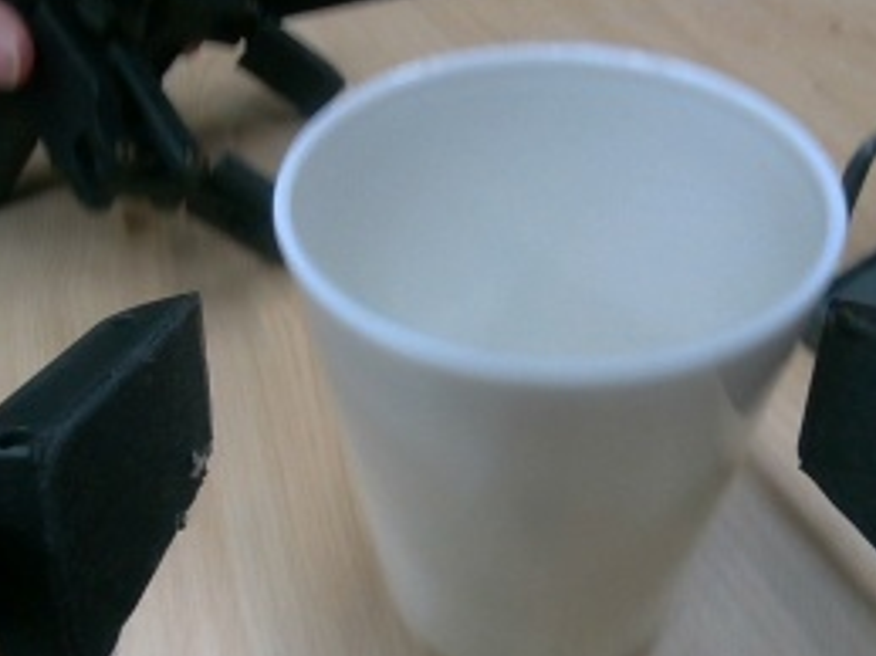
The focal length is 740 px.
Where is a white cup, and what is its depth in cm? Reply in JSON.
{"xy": [559, 211], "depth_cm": 13.6}
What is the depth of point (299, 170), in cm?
10.3
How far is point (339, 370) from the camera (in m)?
0.093
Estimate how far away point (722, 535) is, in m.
0.167
